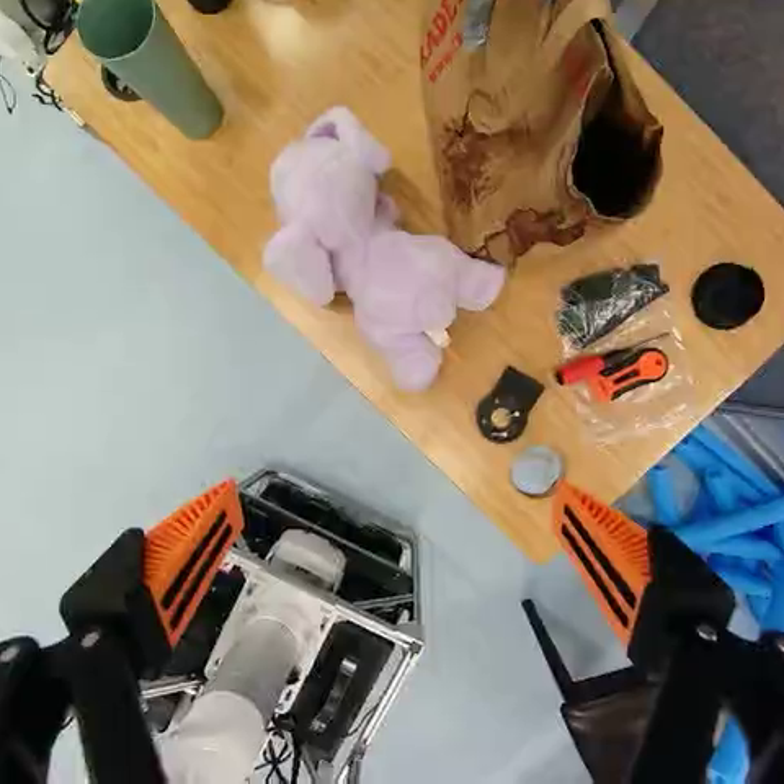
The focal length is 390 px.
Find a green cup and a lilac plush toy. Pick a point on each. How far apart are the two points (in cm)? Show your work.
Green cup: pixel (126, 33), depth: about 42.5 cm
Lilac plush toy: pixel (340, 240), depth: about 42.4 cm
Difference across the image: about 34.5 cm
Depth difference = 42.5 - 42.4 = 0.1 cm
Distance = sqrt(difference across the image^2 + depth difference^2) = sqrt(34.5^2 + 0.1^2) = 34.5 cm
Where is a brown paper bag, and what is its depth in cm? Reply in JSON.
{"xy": [543, 129], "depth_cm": 35.3}
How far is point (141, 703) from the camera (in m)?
0.089
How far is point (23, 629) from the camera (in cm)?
142.3
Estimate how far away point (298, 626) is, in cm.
76.3
